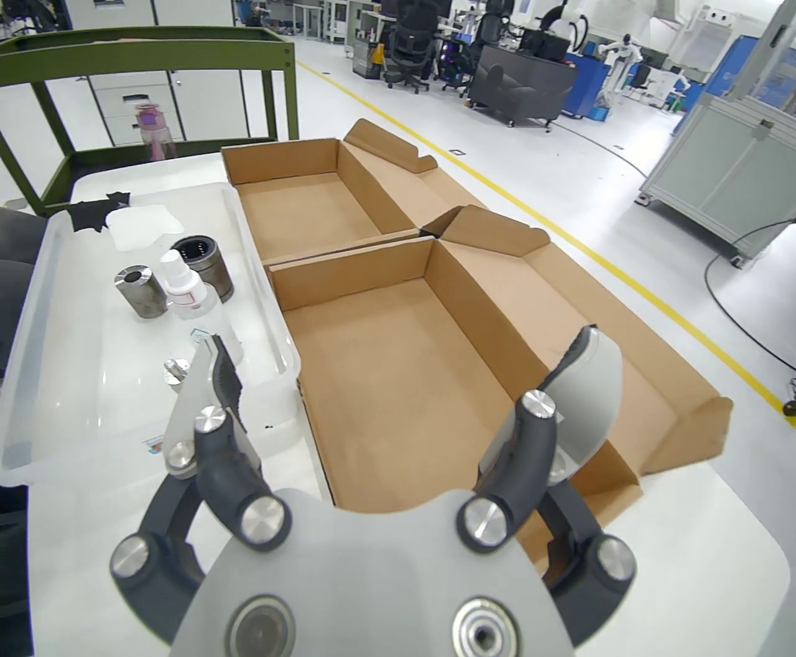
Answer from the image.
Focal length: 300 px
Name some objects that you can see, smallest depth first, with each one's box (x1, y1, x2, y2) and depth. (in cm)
- white plastic bottle: [160, 249, 244, 365], 24.5 cm
- metal cylinder: [114, 265, 167, 319], 31.4 cm
- open cardboard box: [268, 206, 732, 524], 35.4 cm
- metal cylinder: [172, 235, 234, 302], 35.5 cm
- open cardboard box: [222, 119, 481, 265], 53.3 cm
- pink water bottle: [136, 103, 177, 161], 74.5 cm
- white cabinet: [65, 0, 249, 146], 159.5 cm
- white robot: [539, 0, 590, 51], 269.7 cm
- black office chair: [384, 0, 438, 94], 343.9 cm
- white robot: [598, 34, 642, 108], 423.1 cm
- black office chair: [628, 63, 651, 98], 498.1 cm

